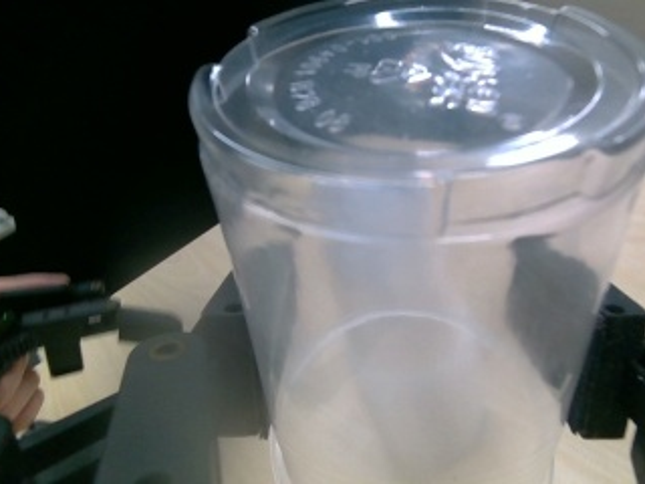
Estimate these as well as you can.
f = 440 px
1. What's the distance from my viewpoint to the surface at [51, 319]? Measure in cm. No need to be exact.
26 cm.
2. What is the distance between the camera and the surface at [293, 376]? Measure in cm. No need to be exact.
7 cm.
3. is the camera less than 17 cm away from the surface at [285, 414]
Yes.
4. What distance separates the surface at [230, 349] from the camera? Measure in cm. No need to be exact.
8 cm.
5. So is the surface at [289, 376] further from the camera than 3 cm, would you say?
Yes.
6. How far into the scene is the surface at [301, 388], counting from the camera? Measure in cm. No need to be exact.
7 cm.
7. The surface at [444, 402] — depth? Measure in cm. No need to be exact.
7 cm.
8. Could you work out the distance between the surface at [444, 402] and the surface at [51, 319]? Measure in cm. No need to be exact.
25 cm.
